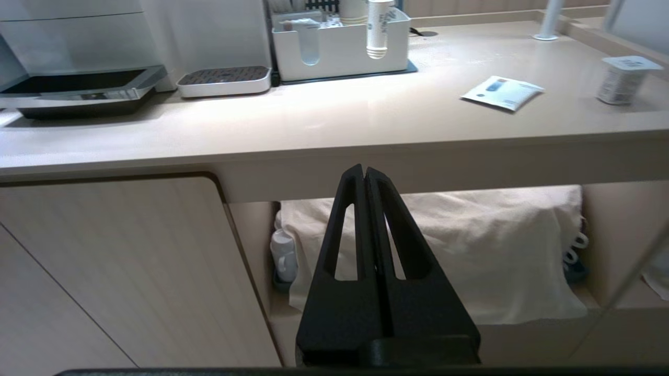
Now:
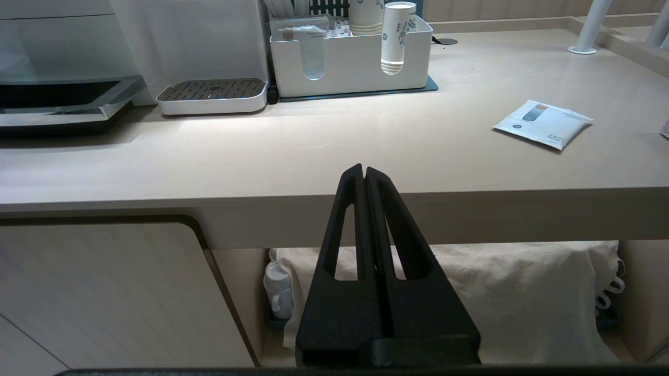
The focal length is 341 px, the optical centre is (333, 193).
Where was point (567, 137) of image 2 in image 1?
[520, 101]
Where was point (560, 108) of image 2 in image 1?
[517, 81]
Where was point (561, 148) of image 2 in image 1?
[515, 109]
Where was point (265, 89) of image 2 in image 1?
[269, 73]
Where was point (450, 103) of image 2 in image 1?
[427, 81]
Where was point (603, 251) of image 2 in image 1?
[568, 209]
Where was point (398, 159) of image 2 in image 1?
[382, 122]
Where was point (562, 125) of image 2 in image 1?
[517, 92]
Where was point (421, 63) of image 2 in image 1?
[402, 49]
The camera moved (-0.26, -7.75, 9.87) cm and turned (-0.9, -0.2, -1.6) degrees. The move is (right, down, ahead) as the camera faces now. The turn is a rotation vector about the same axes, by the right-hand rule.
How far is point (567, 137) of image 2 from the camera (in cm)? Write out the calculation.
In image 1: (520, 101)
Lens distortion: small
Corrected for the turn = (520, 101) rotated by (0.9, 0.2, 1.6) degrees = (525, 100)
Shift in x = 525 - 567 = -42 px
Pixels from centre = 525 - 333 = 192 px
Depth = (focal length · move right - pixels from centre · move ahead) / shift = (341 · (-0.26) - 192 · 9.87) / (-42) = (-88.66 - 1895.04) / (-42) = -1983.7 / (-42) = 47.2 cm
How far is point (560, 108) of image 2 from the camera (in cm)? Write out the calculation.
In image 1: (517, 81)
Lens distortion: small
Corrected for the turn = (517, 81) rotated by (0.9, 0.2, 1.6) degrees = (523, 80)
Shift in x = 523 - 560 = -37 px
Pixels from centre = 523 - 333 = 190 px
Depth = (focal length · move right - pixels from centre · move ahead) / shift = (341 · (-0.26) - 190 · 9.87) / (-37) = (-88.66 - 1875.3) / (-37) = -1963.96 / (-37) = 53.1 cm
